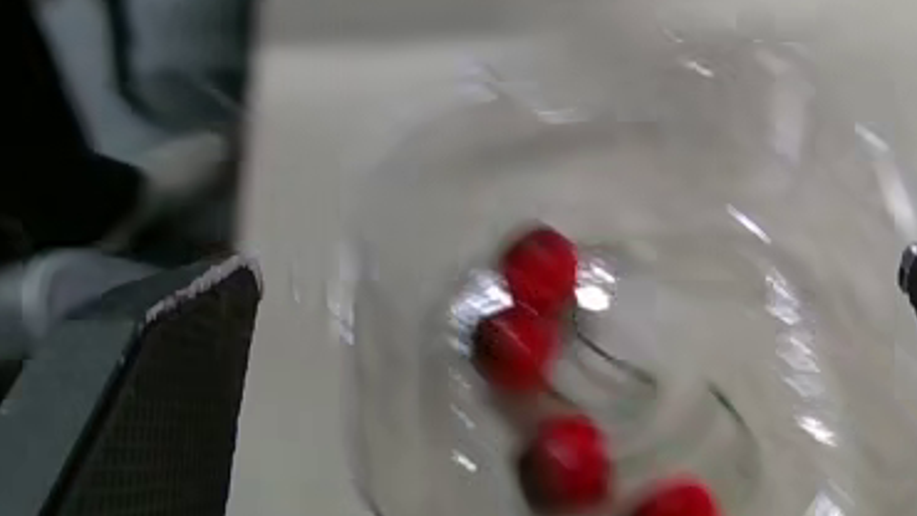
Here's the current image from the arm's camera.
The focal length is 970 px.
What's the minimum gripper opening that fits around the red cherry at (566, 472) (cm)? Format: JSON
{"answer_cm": 2.9}
